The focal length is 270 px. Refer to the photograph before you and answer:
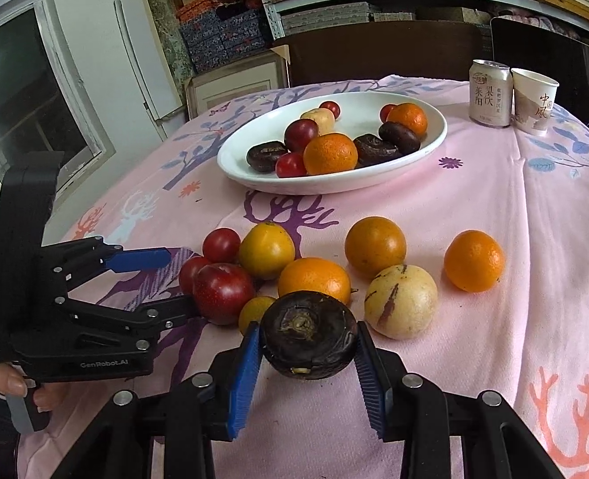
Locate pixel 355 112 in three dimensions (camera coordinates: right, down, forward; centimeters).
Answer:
(8.4, -18.0, 35.3)

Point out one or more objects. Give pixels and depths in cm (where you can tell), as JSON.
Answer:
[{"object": "striped pale melon", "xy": [400, 301], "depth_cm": 12.0}, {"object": "dark brown water chestnut", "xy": [309, 335]}]

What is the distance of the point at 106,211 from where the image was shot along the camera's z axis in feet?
1.219

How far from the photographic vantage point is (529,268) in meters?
0.132

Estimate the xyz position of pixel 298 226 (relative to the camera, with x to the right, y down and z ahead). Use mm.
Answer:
(3, -10, 219)

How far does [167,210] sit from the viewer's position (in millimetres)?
310

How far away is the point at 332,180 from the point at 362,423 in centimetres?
15.9

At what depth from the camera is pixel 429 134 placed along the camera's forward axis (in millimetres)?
246

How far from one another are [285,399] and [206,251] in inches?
4.74

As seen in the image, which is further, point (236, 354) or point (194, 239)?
point (194, 239)

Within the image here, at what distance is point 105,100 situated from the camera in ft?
3.236

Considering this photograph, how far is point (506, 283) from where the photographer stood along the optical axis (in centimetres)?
13.2

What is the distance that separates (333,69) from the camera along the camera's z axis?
101.3 cm

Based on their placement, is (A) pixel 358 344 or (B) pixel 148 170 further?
(B) pixel 148 170

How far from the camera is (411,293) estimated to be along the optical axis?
0.119 metres

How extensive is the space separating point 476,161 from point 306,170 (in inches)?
6.90

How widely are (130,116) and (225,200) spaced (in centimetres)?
131.0

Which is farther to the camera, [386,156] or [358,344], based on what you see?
[386,156]
